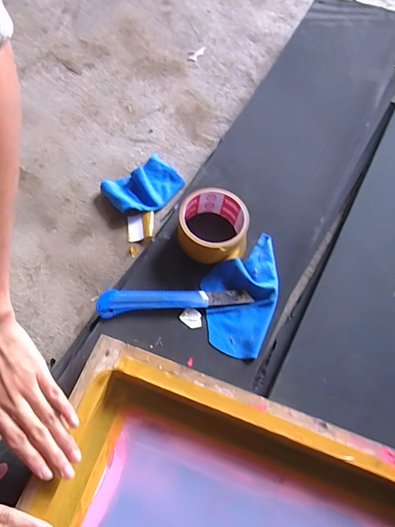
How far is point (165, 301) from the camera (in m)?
0.44
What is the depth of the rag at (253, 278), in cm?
44.9
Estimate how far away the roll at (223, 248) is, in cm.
46.0
